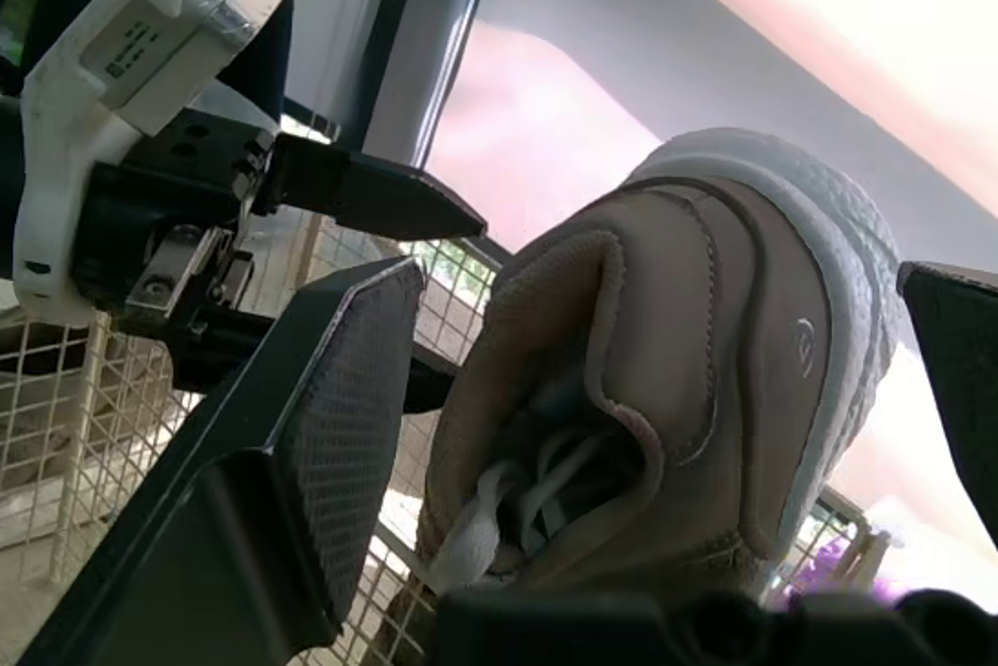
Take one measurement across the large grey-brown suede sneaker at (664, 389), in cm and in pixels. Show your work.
Physical size: about 8.8 cm
Opposite edges: (485, 315), (836, 461)
Apparent size = sqrt((836 - 485)^2 + (461 - 315)^2) = 380 px
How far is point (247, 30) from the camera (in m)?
0.167
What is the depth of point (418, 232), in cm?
26.3
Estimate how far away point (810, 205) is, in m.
0.156
